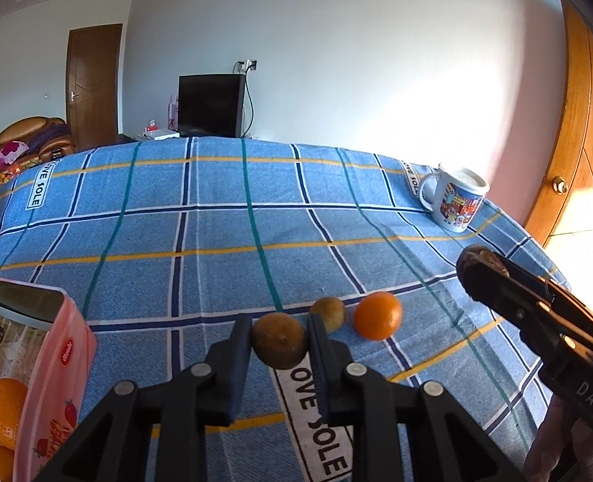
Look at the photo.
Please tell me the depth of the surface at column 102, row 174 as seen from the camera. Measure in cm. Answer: about 25.8cm
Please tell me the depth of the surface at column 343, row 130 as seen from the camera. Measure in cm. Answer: about 121.1cm
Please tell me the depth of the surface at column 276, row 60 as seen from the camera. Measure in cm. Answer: about 125.5cm
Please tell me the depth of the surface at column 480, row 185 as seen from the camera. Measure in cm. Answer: about 34.7cm
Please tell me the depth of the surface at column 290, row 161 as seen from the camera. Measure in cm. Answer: about 35.7cm
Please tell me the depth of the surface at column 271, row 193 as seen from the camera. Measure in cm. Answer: about 32.7cm
